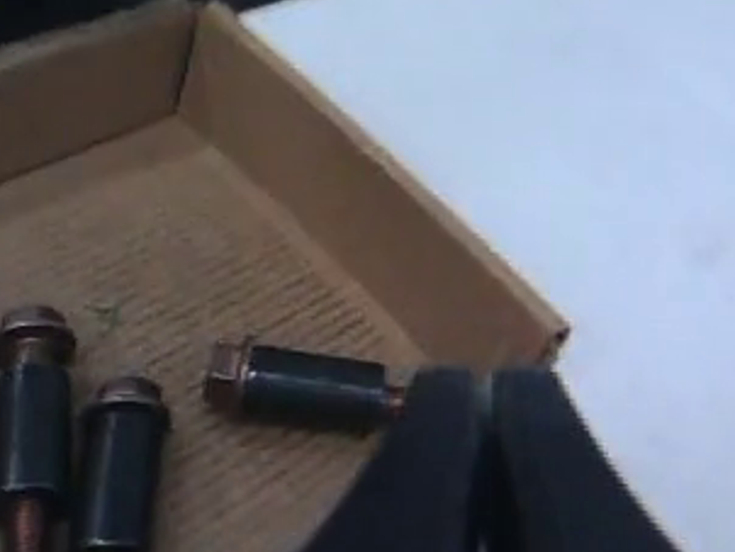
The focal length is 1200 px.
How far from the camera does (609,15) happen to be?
18.32 inches

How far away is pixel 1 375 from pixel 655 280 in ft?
0.632

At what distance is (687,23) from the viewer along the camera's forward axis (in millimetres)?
474

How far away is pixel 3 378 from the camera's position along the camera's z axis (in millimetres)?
291

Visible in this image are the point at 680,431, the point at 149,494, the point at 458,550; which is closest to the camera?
the point at 458,550

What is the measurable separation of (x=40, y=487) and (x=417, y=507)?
0.199 m

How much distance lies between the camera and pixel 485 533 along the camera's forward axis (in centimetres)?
10.7

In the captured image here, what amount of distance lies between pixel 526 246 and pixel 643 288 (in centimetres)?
3.8

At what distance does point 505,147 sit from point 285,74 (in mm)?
92

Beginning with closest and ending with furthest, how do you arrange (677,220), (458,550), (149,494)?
(458,550) → (149,494) → (677,220)

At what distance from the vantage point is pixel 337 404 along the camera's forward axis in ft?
1.001

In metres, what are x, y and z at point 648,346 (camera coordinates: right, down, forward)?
(0.083, 0.021, 0.354)

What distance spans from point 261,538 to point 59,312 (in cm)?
8.2

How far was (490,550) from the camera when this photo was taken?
108 mm

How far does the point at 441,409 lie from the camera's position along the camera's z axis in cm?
10.6

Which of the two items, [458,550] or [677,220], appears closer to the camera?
[458,550]

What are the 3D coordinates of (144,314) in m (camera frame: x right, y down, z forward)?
(-0.058, 0.010, 0.328)

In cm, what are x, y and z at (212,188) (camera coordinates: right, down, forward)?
(-4.6, -2.6, 36.2)

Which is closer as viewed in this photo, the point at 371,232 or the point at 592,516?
the point at 592,516

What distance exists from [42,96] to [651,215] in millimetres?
193

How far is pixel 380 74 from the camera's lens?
41.4 cm

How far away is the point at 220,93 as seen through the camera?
363 mm

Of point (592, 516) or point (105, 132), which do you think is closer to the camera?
point (592, 516)
